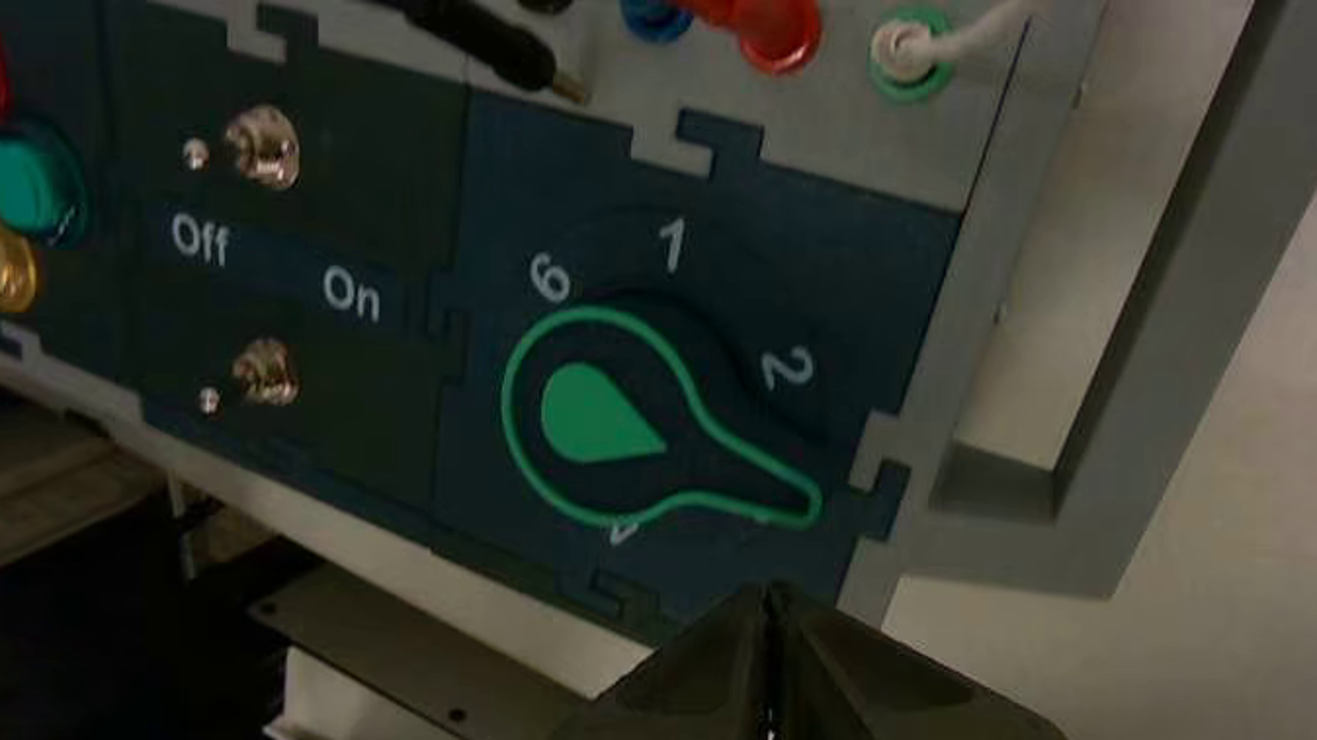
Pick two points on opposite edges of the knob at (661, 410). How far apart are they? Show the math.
Actual span: about 3.5 cm
Endpoints: (660, 517), (662, 327)
Span in the image = sqrt((662 - 660)^2 + (517 - 327)^2) = 190 px
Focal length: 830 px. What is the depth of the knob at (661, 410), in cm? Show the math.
Depth = focal length * actual span / span in the image = 830 * 3.5 / 190 = 15.3 cm
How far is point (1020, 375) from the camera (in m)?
0.23
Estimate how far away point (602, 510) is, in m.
0.16
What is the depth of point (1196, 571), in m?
0.23
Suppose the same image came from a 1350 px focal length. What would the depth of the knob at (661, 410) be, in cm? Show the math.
Depth = focal length * actual span / span in the image = 1350 * 3.5 / 190 = 24.9 cm
